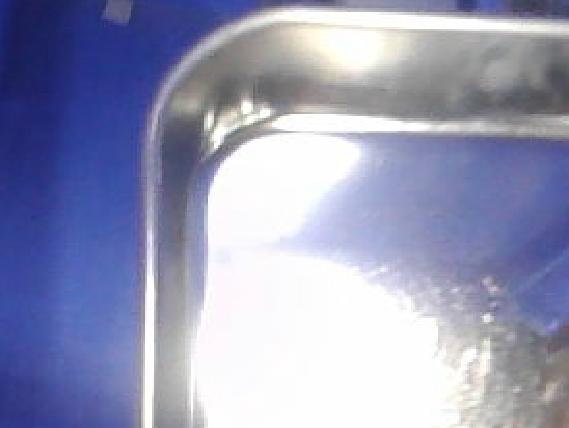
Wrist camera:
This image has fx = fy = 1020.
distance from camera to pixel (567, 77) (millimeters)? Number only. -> 186
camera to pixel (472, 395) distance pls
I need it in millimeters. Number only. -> 195
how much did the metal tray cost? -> can't tell from the photo.
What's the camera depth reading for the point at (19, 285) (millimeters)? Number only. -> 689
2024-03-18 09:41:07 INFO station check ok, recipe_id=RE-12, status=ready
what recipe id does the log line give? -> the log line gives the recipe id as RE-12.
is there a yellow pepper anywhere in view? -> no, there's no yellow pepper in view.
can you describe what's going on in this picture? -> a shiny metal tray with a rounded corner sits against a bright blue background. strong glare washes out much of the inside of the tray. there's something shiny and textured toward the lower right, but it's hard to tell what it is.
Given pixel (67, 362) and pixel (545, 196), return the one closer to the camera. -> pixel (545, 196)
